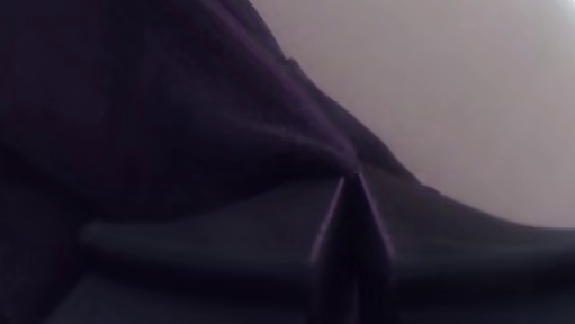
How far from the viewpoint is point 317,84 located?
0.173m

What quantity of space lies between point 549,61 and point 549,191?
0.082 m

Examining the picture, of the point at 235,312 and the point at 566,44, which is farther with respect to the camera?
the point at 566,44

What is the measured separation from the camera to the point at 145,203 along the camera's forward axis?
0.156 meters

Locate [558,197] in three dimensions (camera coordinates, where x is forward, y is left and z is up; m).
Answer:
(0.178, -0.148, -0.028)

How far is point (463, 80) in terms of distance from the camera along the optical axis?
18.1 cm

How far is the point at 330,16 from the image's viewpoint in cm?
17.8

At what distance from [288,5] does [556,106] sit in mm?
165

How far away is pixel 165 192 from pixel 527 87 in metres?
0.195

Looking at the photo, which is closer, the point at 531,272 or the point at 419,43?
the point at 531,272

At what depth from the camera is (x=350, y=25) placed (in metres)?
0.179

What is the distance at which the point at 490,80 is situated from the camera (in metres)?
0.183

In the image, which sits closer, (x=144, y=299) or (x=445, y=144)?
(x=144, y=299)

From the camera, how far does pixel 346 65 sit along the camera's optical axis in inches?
6.91

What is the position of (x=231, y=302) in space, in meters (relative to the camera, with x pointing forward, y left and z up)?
(0.044, 0.007, -0.017)

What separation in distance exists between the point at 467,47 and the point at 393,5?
47 mm

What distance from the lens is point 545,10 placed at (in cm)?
19.6

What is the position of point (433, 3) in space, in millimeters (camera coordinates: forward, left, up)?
(186, -79, 84)

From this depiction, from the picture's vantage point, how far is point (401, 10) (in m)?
0.183

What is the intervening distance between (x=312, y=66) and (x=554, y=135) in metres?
0.144

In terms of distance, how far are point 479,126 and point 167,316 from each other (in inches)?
7.08
